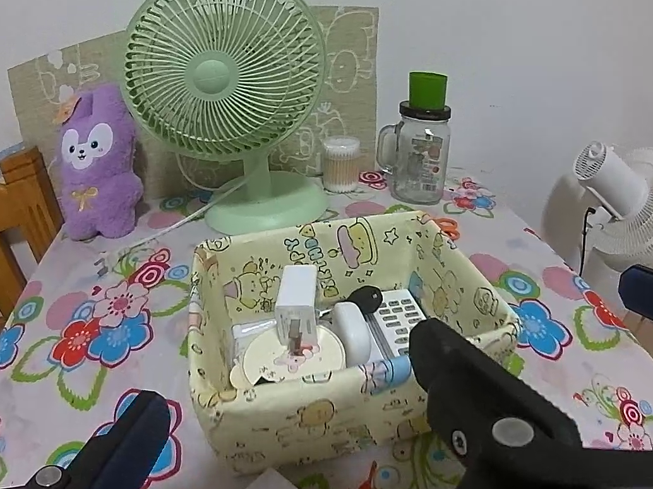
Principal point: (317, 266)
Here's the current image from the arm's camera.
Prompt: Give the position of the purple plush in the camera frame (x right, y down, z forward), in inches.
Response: (-12.1, -6.4, 17.8)

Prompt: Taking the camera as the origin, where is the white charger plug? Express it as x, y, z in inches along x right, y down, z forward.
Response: (-0.7, 0.6, 10.0)

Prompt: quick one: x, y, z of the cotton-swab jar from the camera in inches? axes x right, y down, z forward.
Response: (1.0, -7.0, 21.7)

